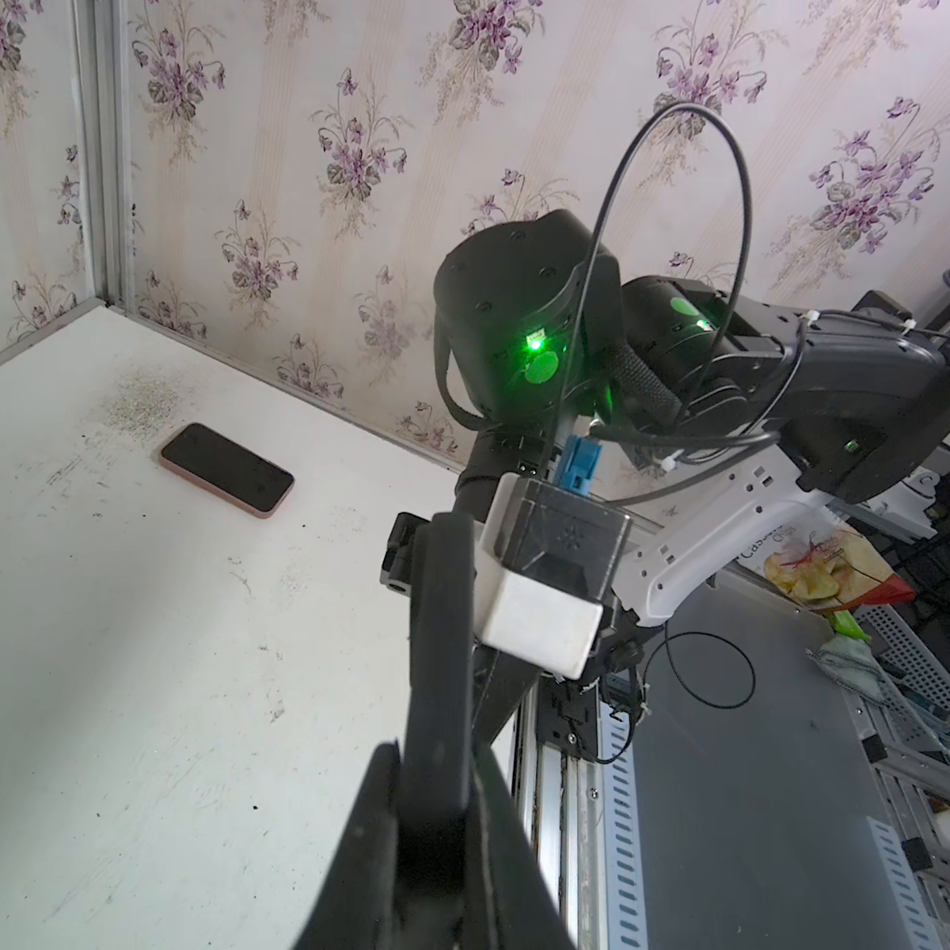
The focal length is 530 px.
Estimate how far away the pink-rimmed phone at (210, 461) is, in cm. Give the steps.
Physical size ≈ 15.5 cm
Edge pixels: (169, 438), (283, 501)
Apparent size = √((283 - 169)² + (501 - 438)²) = 130 px
Depth = focal length · physical size / apparent size = 530 · 15.5 / 130 = 63.2 cm
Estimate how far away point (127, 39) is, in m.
0.639
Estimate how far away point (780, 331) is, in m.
0.279
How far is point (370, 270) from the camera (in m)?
0.753
